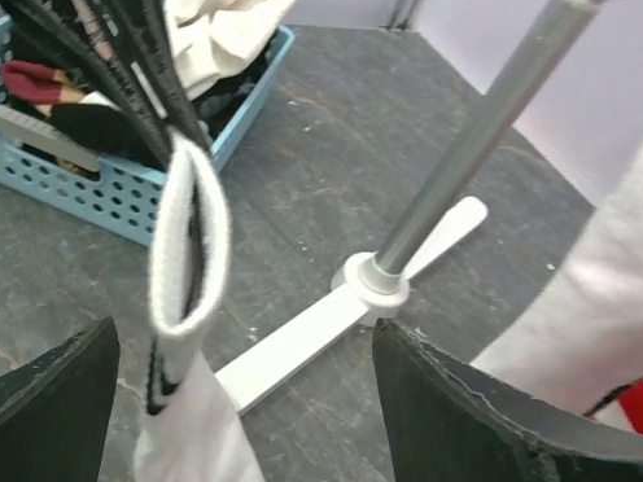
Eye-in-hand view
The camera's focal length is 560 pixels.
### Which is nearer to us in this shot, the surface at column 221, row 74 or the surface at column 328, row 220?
surface at column 221, row 74

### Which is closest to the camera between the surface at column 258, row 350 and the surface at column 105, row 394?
surface at column 105, row 394

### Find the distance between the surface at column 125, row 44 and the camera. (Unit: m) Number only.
0.14

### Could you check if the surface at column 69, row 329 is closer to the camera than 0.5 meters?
yes

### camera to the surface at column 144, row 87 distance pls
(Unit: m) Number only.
0.15

